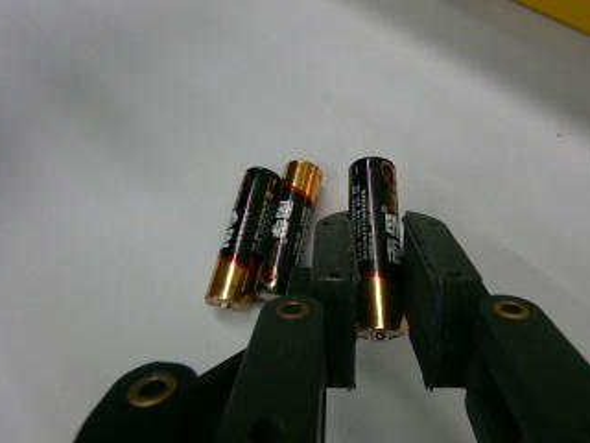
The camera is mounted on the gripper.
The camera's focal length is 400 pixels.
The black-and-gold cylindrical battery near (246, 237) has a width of 1.4 centimetres.
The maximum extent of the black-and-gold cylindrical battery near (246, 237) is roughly 4.8 centimetres.
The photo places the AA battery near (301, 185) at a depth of 13.7 centimetres.
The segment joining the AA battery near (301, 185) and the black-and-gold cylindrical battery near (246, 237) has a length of 2.5 centimetres.
